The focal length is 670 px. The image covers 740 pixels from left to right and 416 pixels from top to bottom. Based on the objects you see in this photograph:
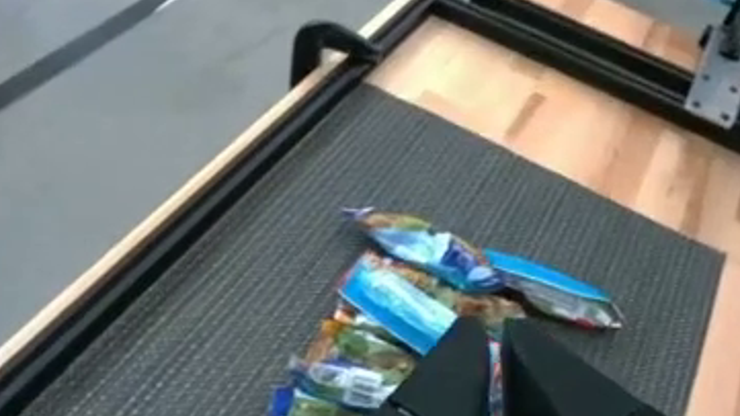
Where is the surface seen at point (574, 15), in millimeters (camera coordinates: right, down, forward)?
(235, -221, 749)

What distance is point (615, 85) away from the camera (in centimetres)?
65.8

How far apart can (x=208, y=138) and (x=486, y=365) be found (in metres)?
1.70

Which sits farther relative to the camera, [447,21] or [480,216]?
[447,21]

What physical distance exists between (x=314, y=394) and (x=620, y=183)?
13.54 inches

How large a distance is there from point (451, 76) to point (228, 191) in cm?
25.8

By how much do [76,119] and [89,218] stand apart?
0.34 meters

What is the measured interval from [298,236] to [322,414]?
0.15 m

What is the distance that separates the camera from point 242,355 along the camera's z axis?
43.2cm

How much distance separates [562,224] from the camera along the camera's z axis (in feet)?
1.76

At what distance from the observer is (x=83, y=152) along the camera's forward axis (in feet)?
5.42

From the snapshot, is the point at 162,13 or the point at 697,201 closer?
the point at 697,201

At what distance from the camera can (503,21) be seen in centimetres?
69.8

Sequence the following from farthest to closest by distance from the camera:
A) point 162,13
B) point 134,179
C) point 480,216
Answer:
1. point 162,13
2. point 134,179
3. point 480,216

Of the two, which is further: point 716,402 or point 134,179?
point 134,179

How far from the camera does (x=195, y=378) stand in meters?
0.42

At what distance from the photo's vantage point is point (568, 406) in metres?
0.07

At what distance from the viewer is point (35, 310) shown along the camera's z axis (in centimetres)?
135.2

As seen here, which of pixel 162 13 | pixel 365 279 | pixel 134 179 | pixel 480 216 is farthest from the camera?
pixel 162 13

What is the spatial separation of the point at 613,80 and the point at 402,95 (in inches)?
8.71

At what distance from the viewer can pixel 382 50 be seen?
0.64 m

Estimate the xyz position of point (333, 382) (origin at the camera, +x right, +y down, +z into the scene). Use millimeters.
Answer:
(-21, 101, 386)

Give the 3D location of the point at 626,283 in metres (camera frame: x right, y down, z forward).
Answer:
(0.201, 0.060, 0.504)
